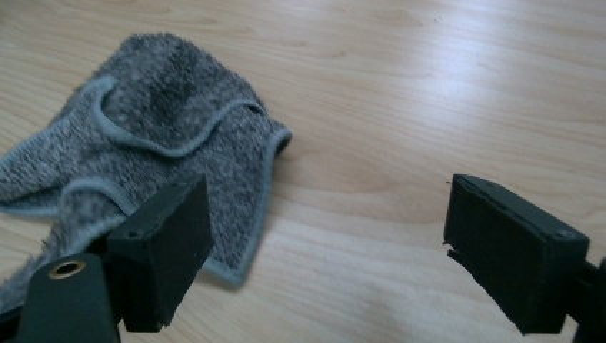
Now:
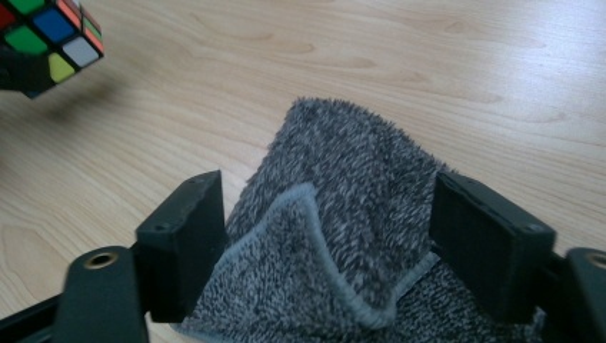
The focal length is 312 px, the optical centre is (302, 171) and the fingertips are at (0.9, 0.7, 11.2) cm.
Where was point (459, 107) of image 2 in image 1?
[272, 49]
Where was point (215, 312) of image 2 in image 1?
[21, 174]
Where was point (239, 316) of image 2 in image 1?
[42, 174]
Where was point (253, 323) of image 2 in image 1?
[55, 179]
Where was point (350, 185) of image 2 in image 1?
[141, 73]
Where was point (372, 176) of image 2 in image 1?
[161, 69]
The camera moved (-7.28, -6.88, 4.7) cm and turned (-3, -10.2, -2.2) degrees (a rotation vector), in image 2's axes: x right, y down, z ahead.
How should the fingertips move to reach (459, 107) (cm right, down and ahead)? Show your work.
In image 1: (272, 49)
Lens distortion: small
Without the rotation = (272, 49) rotated by (3, 10.2, 2.2) degrees = (333, 30)
Shift in x = 333 - 459 = -126 px
Pixels from centre = 333 - 302 = 31 px
Depth = (focal length * move right - pixels from centre * move ahead) / shift = (312 * (-7.28) - 31 * 4.7) / (-126) = (-2271.36 - 145.7) / (-126) = -2417.06 / (-126) = 19.2 cm
Right of the camera = (x - centre x) * depth / focal length = (459 - 302) * 19.2 / 312 = 9.7 cm
Down from the camera = (y - centre y) * depth / focal length = (107 - 171) * 19.2 / 312 = -3.9 cm
Offset = (right, down, depth) - fingertips = (9.7, -3.9, 19.2) - (0.9, 0.7, 11.2) = (8.8, -4.6, 8.0) cm
If I closed now, would that point be between the fingertips? no
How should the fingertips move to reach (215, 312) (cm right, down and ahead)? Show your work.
In image 1: (21, 174)
Lens distortion: small
Without the rotation = (21, 174) rotated by (3, 10.2, 2.2) degrees = (109, 150)
Shift in y = 150 - 312 = -162 px
Pixels from centre = 150 - 171 = -21 px
Depth = (focal length * move down - pixels from centre * move ahead) / shift = (312 * (-6.88) - (-21) * 4.7) / (-162) = (-2146.56 - (-98.7)) / (-162) = -2047.86 / (-162) = 12.6 cm
Right of the camera = (x - centre x) * depth / focal length = (215 - 302) * 12.6 / 312 = -3.5 cm
Down from the camera = (y - centre y) * depth / focal length = (312 - 171) * 12.6 / 312 = 5.7 cm
Offset = (right, down, depth) - fingertips = (-3.5, 5.7, 12.6) - (0.9, 0.7, 11.2) = (-4.4, 5.0, 1.4) cm
If I closed now, would that point be between the fingertips? no
